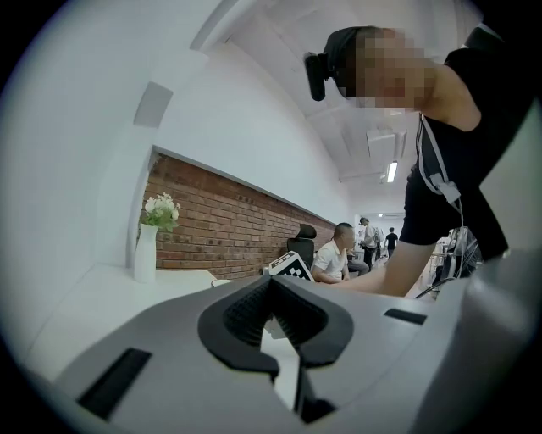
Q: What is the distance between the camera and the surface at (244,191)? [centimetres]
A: Around 108.3 cm
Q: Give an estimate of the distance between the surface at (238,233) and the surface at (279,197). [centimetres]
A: Around 54.0 cm
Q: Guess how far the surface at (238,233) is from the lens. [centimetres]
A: Around 104.4 cm
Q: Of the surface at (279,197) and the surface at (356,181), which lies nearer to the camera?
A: The surface at (279,197)
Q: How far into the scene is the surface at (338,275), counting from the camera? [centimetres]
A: Around 107.3 cm
